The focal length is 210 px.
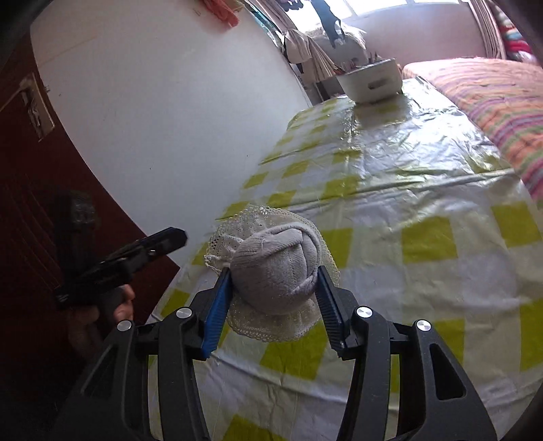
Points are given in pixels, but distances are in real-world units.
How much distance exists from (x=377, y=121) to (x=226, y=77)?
0.73 meters

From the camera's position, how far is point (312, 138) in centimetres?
52.9

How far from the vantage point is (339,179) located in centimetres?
31.8

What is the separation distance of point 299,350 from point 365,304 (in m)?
0.07

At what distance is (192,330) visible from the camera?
0.07 meters

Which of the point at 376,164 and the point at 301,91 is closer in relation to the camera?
the point at 376,164

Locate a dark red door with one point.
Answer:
(31,204)

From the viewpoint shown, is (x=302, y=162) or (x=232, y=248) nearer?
(x=232, y=248)

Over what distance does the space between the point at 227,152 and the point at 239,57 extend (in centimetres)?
61.8

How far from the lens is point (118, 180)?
0.44 metres

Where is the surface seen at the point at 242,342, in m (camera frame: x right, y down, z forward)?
(-0.032, 0.125, 0.191)

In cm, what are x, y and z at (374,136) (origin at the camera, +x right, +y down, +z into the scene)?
(20.3, -17.4, 35.8)

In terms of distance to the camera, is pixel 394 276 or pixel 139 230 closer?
pixel 394 276

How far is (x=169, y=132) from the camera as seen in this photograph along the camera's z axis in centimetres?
56.9

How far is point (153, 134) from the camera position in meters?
0.52

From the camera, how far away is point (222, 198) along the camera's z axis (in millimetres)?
723

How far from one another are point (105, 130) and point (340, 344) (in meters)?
0.67

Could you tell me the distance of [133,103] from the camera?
18.07 inches
